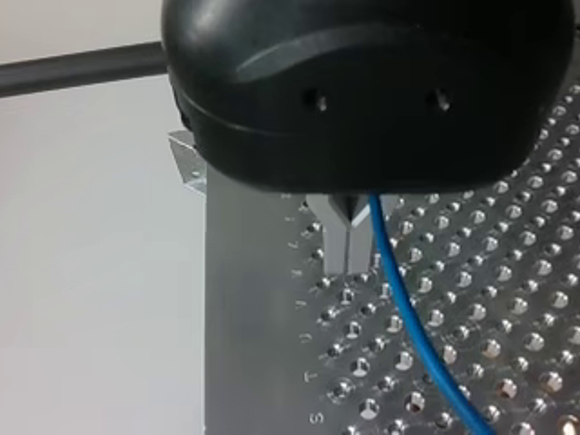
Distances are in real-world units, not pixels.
* **Euclidean distance the spot at pixel (x=443, y=223) to the spot at pixel (x=28, y=323):** 238 mm
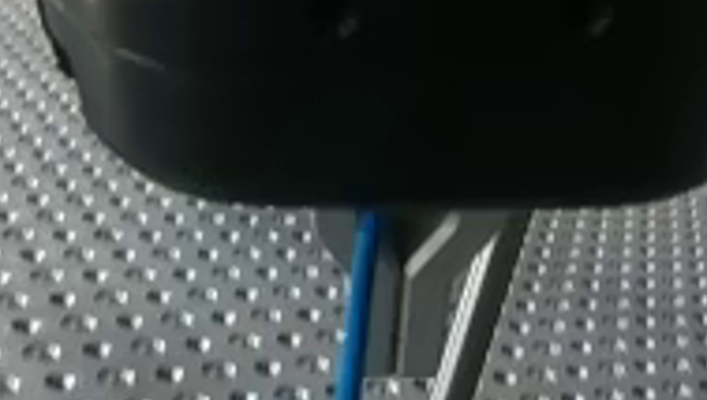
* **Euclidean distance the spot at pixel (x=536, y=330) to the spot at pixel (x=188, y=360):** 127 mm
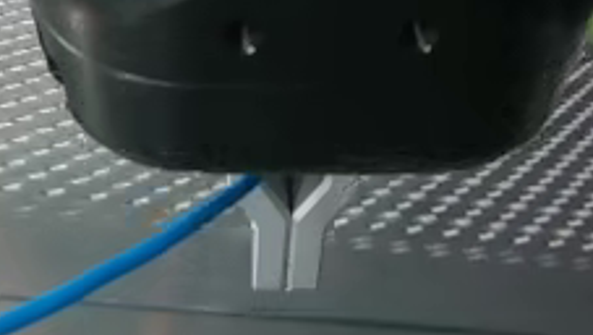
* **Euclidean distance the spot at pixel (x=568, y=249) to the spot at pixel (x=536, y=286):** 45 mm
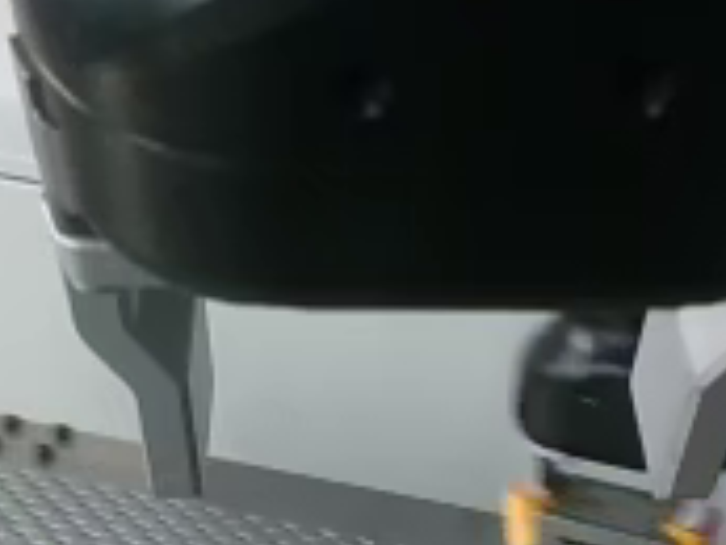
* **Euclidean distance the spot at pixel (x=245, y=433) to the spot at pixel (x=312, y=459):** 70 mm
